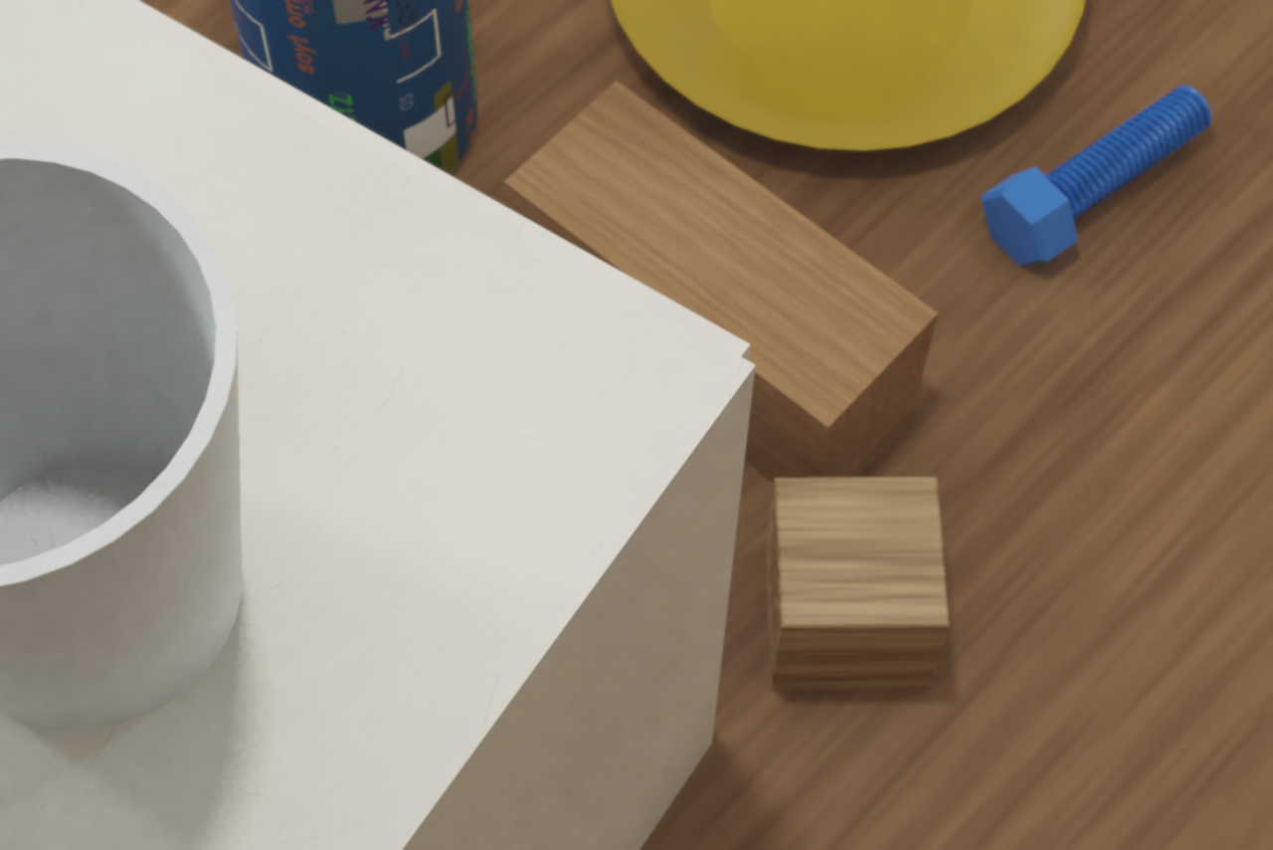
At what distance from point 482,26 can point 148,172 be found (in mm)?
283

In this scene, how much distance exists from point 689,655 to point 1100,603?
158mm

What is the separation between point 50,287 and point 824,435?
0.265m

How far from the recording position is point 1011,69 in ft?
2.204

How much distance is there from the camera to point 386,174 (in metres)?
0.430

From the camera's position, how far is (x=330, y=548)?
0.392 meters

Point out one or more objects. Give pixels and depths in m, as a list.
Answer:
- bolt (1087, 178): 0.650 m

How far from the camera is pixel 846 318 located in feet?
1.932

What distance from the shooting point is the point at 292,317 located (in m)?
0.415

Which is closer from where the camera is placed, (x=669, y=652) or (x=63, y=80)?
(x=63, y=80)

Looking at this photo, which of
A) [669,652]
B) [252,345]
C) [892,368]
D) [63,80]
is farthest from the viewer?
[892,368]

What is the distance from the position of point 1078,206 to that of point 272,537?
332 mm

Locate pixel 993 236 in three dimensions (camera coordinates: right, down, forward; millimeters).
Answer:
(106, -56, 659)

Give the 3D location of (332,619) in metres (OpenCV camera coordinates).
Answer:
(-0.053, 0.034, 0.386)

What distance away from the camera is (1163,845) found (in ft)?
1.881

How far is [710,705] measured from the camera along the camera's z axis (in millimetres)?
554

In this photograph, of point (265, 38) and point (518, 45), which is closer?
point (265, 38)

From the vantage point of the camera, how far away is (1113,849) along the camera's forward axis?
573 mm
